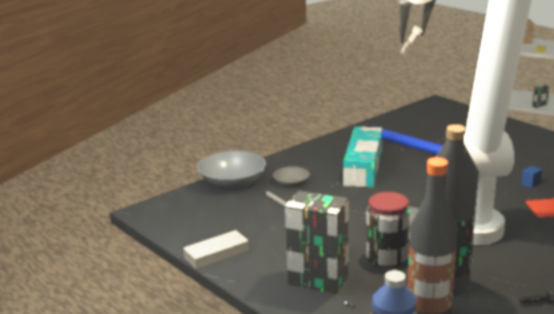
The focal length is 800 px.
Camera-to-pixel [426, 254] range, in meters? Reply in plain English.
Its depth is about 1.27 m.
Camera-to-pixel [212, 160] range, in meters? Reply in plain English.
Its depth is about 1.93 m.
Camera-to-box at [317, 241] range, in meters? Reply in plain English.
Its depth is about 1.42 m.
Camera-to-pixel [365, 170] range, in meters? Reply in plain English.
Its depth is about 1.83 m.
Camera-to-pixel [478, 242] range, in meters? Reply in plain English.
Its depth is about 1.58 m.
Camera-to-pixel [366, 165] range, in meters? Reply in plain English.
Its depth is about 1.83 m.
I want to know how far pixel [506, 274] is from the camera. Measure in meters. Reply in plain English.
1.48 m.
